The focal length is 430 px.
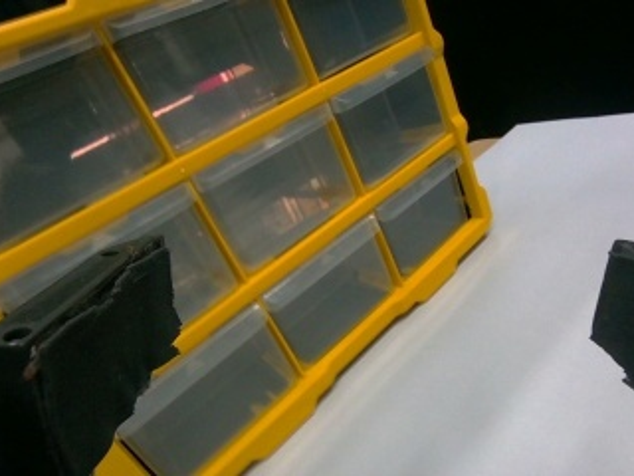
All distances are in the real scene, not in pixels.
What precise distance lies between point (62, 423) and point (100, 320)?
0.015m

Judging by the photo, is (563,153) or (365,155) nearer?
(365,155)

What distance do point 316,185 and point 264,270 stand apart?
0.250ft

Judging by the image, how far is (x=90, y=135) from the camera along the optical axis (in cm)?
24.9

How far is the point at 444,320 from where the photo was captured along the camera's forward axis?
0.364 metres

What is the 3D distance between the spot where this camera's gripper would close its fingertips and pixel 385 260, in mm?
270

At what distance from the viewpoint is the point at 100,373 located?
0.071 m

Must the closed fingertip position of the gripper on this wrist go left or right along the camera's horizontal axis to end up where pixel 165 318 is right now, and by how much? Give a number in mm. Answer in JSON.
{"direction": "left", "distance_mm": 47}

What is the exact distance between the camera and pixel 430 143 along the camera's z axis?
0.390 metres

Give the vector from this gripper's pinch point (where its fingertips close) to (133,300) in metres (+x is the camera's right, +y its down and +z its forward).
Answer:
(-0.050, 0.004, -0.033)

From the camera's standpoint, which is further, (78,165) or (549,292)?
(549,292)

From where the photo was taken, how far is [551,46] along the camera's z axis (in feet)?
2.197

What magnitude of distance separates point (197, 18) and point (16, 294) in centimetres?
18.8

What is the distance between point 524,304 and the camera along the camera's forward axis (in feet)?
1.116

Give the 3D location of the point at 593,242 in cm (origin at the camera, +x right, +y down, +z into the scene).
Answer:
(24.6, 0.4, 36.6)

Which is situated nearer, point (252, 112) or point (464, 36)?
point (252, 112)

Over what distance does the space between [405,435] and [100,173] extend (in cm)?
25.2

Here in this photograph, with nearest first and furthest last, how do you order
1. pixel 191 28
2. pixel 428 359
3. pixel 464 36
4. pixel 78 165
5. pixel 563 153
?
pixel 78 165 → pixel 191 28 → pixel 428 359 → pixel 563 153 → pixel 464 36

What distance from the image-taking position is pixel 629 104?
0.622 meters

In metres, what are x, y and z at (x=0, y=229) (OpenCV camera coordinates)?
(-0.164, -0.005, 0.232)

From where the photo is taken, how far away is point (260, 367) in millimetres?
322

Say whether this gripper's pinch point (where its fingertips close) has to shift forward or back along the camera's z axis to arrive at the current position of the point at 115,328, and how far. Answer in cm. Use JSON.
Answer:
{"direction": "back", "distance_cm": 3.8}

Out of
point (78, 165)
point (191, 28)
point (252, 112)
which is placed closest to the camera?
point (78, 165)

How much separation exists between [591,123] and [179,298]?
574 millimetres

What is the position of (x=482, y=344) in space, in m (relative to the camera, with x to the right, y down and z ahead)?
(0.128, 0.082, 0.325)

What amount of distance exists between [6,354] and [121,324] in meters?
0.019

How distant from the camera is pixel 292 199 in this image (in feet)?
1.058
